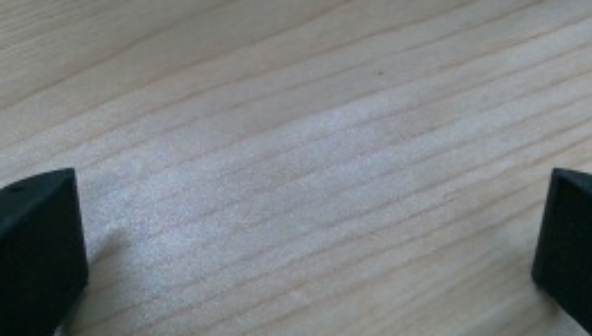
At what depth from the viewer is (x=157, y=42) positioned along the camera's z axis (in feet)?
0.378

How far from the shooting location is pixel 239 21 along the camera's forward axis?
12.0 cm

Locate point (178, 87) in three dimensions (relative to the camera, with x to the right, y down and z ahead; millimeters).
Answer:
(-27, -18, 110)

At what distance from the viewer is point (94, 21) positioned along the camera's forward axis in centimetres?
11.7

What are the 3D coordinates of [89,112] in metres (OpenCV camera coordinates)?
(-0.045, -0.012, 0.105)

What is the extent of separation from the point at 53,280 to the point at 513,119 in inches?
3.82

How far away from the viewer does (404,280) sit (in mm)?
93

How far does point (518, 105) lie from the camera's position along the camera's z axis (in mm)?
113

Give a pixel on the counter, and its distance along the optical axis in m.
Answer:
[289, 60], 0.115 m

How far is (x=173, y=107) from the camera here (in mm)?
107

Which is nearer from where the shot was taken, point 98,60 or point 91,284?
point 91,284

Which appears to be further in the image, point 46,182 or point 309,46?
point 309,46

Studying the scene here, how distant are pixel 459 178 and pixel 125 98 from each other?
73 millimetres

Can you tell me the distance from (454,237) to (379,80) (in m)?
0.039

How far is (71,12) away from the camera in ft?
0.386

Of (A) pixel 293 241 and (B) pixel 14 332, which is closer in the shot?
(B) pixel 14 332

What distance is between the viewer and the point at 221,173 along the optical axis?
10.0 cm
